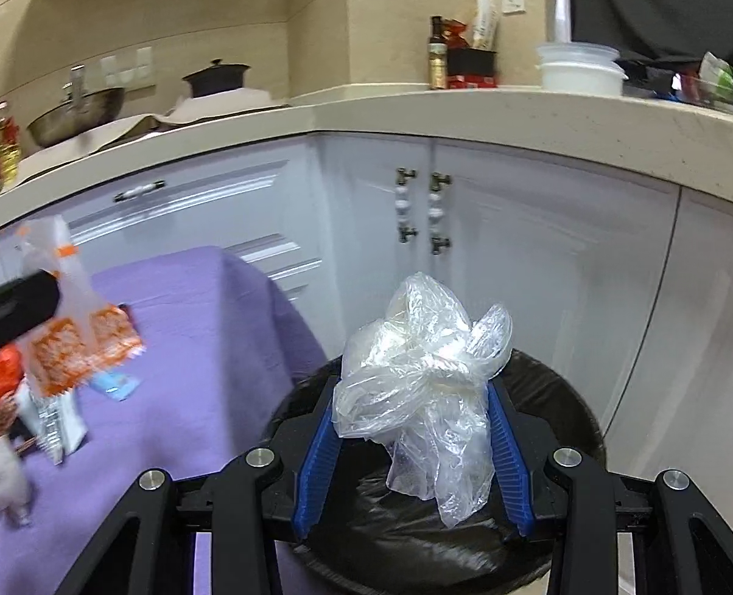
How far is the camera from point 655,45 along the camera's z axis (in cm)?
50.1

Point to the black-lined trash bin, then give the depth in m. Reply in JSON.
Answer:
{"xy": [560, 387], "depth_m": 0.298}

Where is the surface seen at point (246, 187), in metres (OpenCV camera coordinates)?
(-0.270, -0.238, 0.777)

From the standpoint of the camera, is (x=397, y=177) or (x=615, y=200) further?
(x=397, y=177)

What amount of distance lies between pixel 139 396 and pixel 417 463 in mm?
222

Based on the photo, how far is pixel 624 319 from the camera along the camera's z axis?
312 mm

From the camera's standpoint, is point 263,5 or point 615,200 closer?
point 615,200

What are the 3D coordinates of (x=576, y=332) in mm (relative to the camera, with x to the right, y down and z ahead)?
(234, 40, 374)

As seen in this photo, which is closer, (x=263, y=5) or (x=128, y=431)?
(x=128, y=431)

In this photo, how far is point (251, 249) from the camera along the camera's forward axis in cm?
84.2

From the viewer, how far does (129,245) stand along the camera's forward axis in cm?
68.7

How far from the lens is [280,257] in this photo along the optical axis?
89.0 cm

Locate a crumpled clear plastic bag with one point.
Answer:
(422, 381)

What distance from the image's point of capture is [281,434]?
0.092 meters

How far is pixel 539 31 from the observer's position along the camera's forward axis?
749 millimetres

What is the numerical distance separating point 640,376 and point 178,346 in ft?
1.441

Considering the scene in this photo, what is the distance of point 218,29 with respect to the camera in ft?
3.264

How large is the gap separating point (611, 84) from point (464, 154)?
15.24 inches

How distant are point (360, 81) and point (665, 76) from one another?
2.436ft
